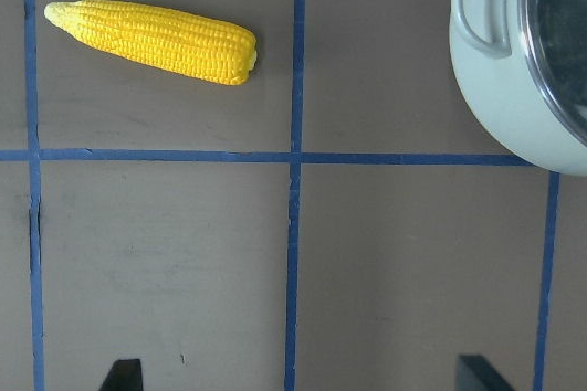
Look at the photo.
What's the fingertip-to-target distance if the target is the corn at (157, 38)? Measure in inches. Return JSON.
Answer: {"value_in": 12.6}
